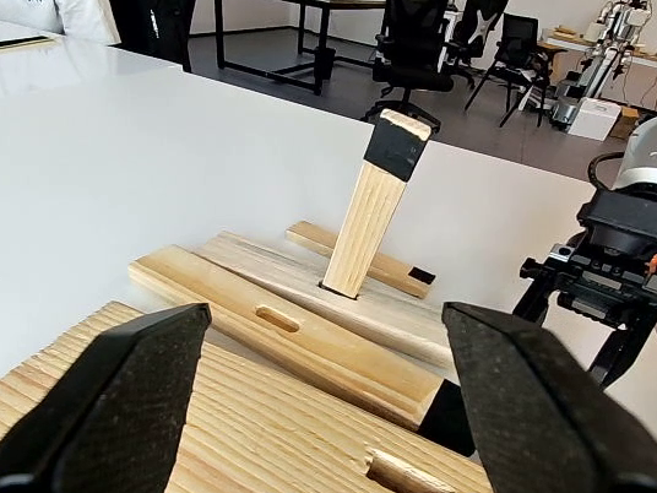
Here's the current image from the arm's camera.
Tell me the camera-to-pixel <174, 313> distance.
0.081 meters

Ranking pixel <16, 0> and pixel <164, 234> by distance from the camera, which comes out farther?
Pixel <16, 0>

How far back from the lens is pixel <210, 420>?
0.167 meters

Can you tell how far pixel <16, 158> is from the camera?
0.371 meters

